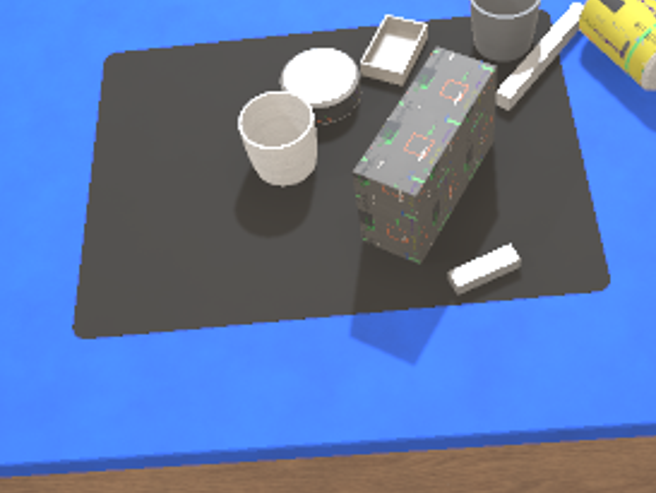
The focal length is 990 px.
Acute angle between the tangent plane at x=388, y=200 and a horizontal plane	89°
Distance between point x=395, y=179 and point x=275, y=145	22 centimetres
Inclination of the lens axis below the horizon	56°
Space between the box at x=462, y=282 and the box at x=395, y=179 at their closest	3 centimetres
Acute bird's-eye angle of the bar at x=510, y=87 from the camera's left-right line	51°
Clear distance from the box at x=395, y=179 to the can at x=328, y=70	9 centimetres
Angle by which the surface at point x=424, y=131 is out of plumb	90°
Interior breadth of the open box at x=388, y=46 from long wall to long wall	5 centimetres
